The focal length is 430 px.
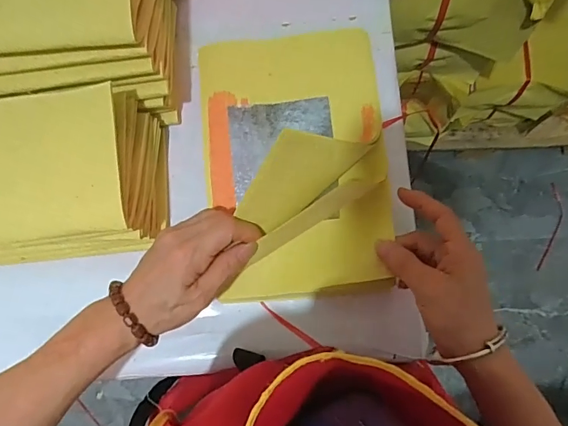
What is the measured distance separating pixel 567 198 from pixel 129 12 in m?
1.421

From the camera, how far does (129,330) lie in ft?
0.992

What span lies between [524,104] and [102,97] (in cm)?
98.8

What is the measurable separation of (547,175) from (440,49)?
720 mm

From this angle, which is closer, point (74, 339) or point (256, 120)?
point (74, 339)

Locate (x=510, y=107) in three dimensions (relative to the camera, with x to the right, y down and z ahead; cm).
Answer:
(54.7, -25.4, 104.2)

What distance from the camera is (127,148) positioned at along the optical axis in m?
0.346

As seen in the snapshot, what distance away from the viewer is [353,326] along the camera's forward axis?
0.404 meters

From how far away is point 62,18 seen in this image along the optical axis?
0.331 metres

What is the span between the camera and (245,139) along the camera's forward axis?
0.387 metres

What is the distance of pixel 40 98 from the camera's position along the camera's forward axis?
0.343 metres

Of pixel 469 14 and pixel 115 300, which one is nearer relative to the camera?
pixel 115 300

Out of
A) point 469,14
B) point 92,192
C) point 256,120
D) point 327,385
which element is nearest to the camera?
point 327,385

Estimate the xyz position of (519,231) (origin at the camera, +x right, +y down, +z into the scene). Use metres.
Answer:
(0.720, 0.055, 1.321)

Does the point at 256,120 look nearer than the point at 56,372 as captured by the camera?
No

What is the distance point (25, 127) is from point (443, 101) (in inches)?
36.11

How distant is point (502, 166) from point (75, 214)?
1340 mm

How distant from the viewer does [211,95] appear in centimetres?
39.6

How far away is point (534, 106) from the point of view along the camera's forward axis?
100.4 cm

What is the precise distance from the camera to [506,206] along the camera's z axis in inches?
53.08

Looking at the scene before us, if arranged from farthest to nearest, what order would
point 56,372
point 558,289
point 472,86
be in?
point 558,289 > point 472,86 > point 56,372

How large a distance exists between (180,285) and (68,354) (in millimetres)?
87

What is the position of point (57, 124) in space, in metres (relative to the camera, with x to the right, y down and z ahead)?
(-0.178, -0.070, 0.340)
